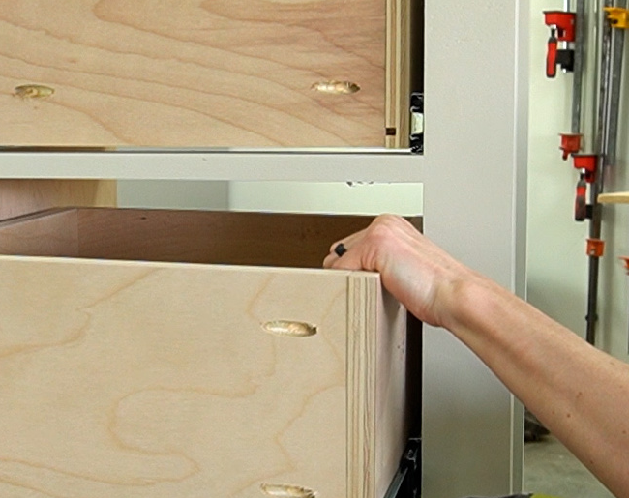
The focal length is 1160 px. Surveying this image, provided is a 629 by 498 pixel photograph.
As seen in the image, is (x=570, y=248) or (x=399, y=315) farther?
(x=570, y=248)

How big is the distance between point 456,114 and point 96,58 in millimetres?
385

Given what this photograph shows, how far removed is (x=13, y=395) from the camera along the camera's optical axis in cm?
106

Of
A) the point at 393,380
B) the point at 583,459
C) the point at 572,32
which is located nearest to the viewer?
the point at 583,459

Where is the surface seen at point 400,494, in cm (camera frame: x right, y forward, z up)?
(8, 113, -24)

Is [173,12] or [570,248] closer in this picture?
[173,12]

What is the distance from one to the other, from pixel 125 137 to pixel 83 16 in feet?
0.43

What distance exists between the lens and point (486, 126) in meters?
1.10

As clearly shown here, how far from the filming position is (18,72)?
124 centimetres

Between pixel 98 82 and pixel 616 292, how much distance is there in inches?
115

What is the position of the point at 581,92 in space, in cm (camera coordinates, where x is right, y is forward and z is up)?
(88, 385, 52)

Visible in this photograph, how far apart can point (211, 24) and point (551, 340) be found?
19.2 inches

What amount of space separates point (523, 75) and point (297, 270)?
1.09 feet

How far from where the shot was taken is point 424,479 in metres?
1.16

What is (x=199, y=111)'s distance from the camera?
1.19 metres

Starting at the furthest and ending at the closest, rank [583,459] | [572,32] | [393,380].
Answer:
[572,32] > [393,380] > [583,459]

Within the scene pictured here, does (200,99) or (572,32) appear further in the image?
(572,32)

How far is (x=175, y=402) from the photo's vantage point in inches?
40.0

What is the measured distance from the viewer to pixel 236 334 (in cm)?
99

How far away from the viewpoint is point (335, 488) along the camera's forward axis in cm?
99

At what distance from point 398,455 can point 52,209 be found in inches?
25.8

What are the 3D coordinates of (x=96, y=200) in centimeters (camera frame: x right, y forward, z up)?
(-33, 175, 7)

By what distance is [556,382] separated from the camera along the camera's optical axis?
0.89m
